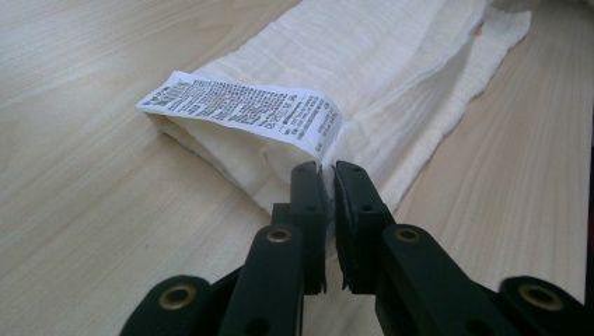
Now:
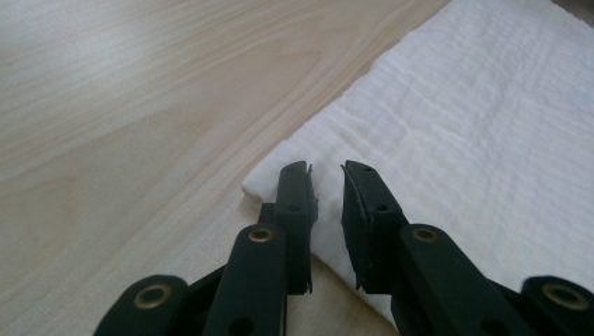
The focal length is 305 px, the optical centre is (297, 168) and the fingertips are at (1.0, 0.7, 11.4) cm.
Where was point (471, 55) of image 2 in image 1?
[351, 14]
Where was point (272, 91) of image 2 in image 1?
[186, 55]
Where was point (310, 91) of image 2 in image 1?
[219, 53]
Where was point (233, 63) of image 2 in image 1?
[154, 37]
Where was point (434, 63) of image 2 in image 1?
[317, 21]
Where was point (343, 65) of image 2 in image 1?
[250, 32]
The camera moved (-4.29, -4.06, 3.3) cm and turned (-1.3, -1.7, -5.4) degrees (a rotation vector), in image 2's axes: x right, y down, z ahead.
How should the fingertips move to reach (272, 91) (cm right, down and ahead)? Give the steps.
Match in image 1: (186, 55)
Lens distortion: small
Corrected for the turn = (186, 55) rotated by (1.3, 1.7, 5.4) degrees = (207, 39)
Parallax in x = 207 - 272 = -65 px
Pixels from centre = 207 - 297 = -90 px
Depth = (focal length * move right - pixels from centre * move ahead) / parallax = (305 * (-4.29) - (-90) * 3.3) / (-65) = (-1308.45 - (-297)) / (-65) = -1011.45 / (-65) = 15.6 cm
Right of the camera = (x - centre x) * depth / focal length = (272 - 297) * 15.6 / 305 = -1.3 cm
Down from the camera = (y - centre y) * depth / focal length = (91 - 168) * 15.6 / 305 = -3.9 cm
Offset = (right, down, depth) - fingertips = (-1.3, -3.9, 15.6) - (1.0, 0.7, 11.4) = (-2.3, -4.6, 4.2) cm
Between the fingers? no
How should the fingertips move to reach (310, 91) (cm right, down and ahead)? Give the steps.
Match in image 1: (219, 53)
Lens distortion: small
Corrected for the turn = (219, 53) rotated by (1.3, 1.7, 5.4) degrees = (239, 39)
Parallax in x = 239 - 310 = -71 px
Pixels from centre = 239 - 297 = -58 px
Depth = (focal length * move right - pixels from centre * move ahead) / parallax = (305 * (-4.29) - (-58) * 3.3) / (-71) = (-1308.45 - (-191.4)) / (-71) = -1117.05 / (-71) = 15.7 cm
Right of the camera = (x - centre x) * depth / focal length = (310 - 297) * 15.7 / 305 = 0.7 cm
Down from the camera = (y - centre y) * depth / focal length = (91 - 168) * 15.7 / 305 = -4.0 cm
Offset = (right, down, depth) - fingertips = (0.7, -4.0, 15.7) - (1.0, 0.7, 11.4) = (-0.3, -4.7, 4.3) cm
Between the fingers? no
